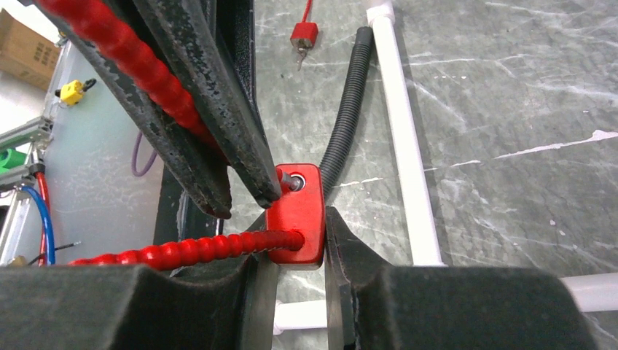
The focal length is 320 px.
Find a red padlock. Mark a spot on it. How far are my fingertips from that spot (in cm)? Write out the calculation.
Where the fingertips would meet: at (302, 213), depth ~ 14.9 cm
Red padlock: at (296, 213), depth ~ 11.0 cm
Forward = object depth - fingertip depth = 11.0 - 14.9 = -3.9 cm
Right of the fingertips ~ 0.0 cm
Down from the fingertips ~ -0.5 cm
Total distance = sqrt(forward**2 + right**2 + down**2) = sqrt((-3.9)**2 + 0.0**2 + (-0.5)**2) = 3.9 cm
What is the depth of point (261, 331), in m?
0.098
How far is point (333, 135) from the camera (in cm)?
37.2
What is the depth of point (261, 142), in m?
0.076
